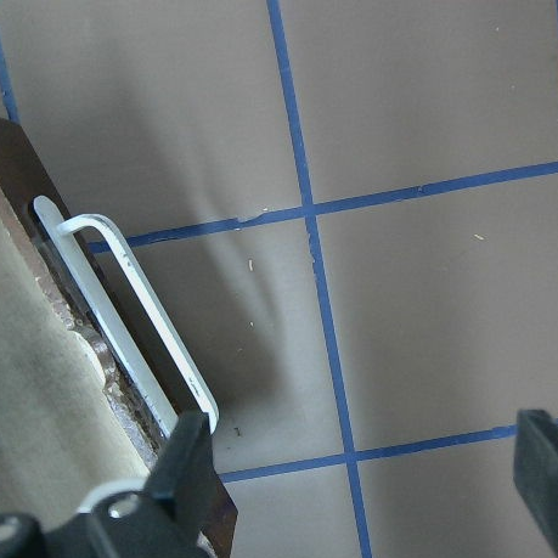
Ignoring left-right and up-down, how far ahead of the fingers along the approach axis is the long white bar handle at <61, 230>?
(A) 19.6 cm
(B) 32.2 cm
A
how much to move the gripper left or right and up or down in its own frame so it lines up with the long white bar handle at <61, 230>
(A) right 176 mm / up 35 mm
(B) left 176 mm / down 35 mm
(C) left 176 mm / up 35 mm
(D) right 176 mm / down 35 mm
C
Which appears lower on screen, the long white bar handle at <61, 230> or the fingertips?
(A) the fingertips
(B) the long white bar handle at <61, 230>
A
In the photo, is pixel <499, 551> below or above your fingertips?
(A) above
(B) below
B
